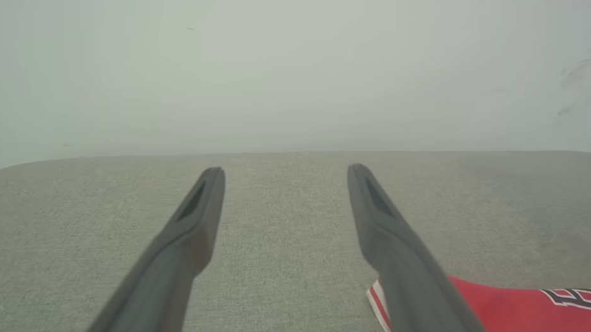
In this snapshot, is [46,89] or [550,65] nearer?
[46,89]

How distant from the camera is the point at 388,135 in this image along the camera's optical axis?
71.3 centimetres

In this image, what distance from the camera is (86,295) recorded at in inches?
10.27

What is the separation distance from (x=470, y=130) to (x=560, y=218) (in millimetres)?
403

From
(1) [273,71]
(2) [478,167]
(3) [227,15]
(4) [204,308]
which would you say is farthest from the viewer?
(1) [273,71]

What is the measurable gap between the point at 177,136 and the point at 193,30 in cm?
22.3

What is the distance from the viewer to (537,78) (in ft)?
2.226

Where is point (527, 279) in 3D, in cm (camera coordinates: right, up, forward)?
(21.7, -10.7, 28.8)

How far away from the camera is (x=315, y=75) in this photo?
62.3 cm

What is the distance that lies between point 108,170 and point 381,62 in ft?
1.714

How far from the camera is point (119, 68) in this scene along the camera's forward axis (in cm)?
58.1

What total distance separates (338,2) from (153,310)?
0.603 meters

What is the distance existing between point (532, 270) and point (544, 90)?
1.968ft

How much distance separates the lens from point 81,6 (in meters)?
0.521

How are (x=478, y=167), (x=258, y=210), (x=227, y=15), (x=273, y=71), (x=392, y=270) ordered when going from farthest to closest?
(x=273, y=71), (x=227, y=15), (x=478, y=167), (x=258, y=210), (x=392, y=270)

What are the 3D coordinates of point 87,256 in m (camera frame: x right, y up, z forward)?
(-0.195, -0.085, 0.295)

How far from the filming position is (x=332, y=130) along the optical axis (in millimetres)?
691

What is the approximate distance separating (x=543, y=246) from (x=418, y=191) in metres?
0.142

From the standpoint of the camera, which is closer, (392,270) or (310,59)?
(392,270)

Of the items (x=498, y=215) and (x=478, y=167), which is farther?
(x=478, y=167)

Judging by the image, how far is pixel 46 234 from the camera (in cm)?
32.1

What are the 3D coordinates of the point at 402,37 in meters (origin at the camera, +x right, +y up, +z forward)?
(0.211, 0.255, 0.601)

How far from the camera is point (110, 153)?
66.7 centimetres
